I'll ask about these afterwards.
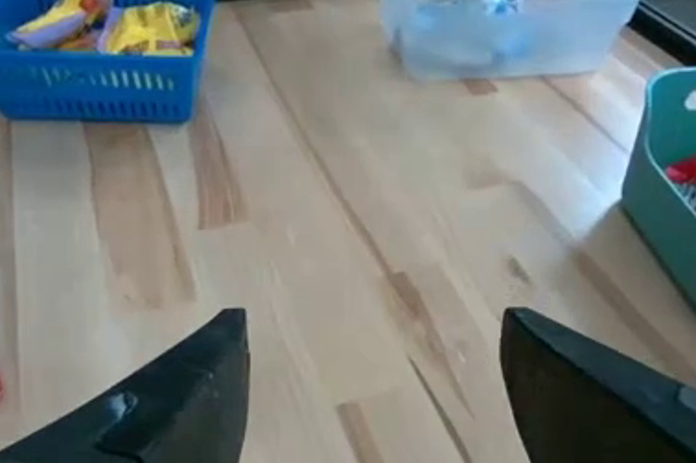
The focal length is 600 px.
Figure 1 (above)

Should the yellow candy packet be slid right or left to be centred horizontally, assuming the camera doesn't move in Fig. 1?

right

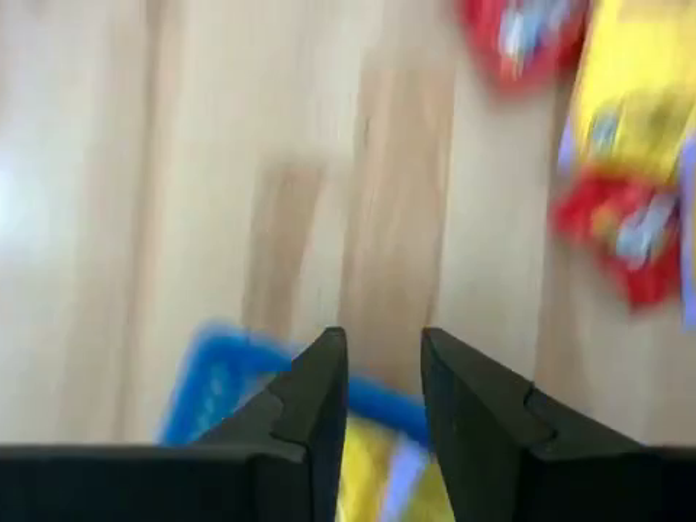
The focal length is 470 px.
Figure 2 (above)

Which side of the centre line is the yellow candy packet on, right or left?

right

